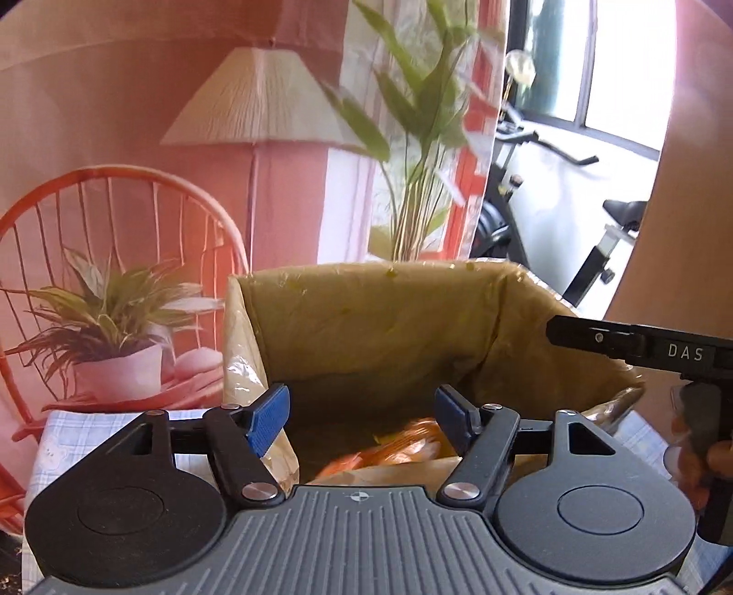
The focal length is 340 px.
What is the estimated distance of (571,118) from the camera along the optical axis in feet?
3.953

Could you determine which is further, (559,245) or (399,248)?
(559,245)

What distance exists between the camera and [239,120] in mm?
337

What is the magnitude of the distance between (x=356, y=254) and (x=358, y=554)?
53.1 centimetres

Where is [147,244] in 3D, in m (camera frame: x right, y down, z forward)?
(-0.255, -0.078, 0.346)

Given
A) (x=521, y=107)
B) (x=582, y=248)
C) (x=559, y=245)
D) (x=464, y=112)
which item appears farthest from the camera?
(x=521, y=107)

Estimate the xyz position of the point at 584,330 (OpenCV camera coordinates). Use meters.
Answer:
(0.192, 0.018, 0.249)

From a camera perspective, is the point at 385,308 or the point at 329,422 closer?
the point at 385,308

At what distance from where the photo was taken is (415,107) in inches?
18.44

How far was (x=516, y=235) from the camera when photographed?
121.6cm

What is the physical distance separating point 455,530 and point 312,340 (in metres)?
0.263

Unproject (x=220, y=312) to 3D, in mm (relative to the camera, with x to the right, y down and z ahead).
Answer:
(-201, 4, 459)

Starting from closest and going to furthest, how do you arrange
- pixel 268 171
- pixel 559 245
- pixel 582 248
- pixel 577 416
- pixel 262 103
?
pixel 577 416 < pixel 262 103 < pixel 268 171 < pixel 582 248 < pixel 559 245

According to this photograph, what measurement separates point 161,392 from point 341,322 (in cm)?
33.6

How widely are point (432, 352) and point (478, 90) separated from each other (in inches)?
19.74

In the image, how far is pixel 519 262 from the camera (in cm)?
120.1

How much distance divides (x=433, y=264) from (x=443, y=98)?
0.349 meters

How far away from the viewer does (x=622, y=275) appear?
0.525 metres

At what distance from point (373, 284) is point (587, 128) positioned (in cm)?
152.7

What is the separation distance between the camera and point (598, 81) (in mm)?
1000

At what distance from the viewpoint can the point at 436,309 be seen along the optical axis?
1.124ft

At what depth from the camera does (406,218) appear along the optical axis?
22.44 inches

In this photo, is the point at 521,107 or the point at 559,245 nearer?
the point at 559,245
